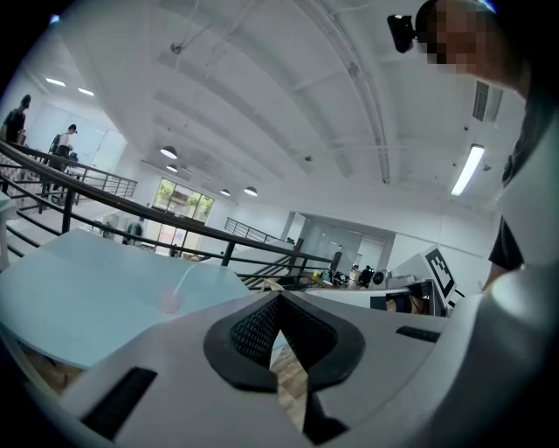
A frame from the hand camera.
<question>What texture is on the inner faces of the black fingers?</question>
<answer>A fine grid of small bumps or holes</answer>
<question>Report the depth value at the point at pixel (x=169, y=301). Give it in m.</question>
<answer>Approximately 0.43 meters</answer>
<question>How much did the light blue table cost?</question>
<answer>Can't tell from the photo</answer>
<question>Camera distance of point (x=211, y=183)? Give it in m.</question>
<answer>Approximately 6.81 meters</answer>
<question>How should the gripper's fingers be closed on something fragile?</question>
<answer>Close them slowly and gently, stopping once the item is held securely.</answer>
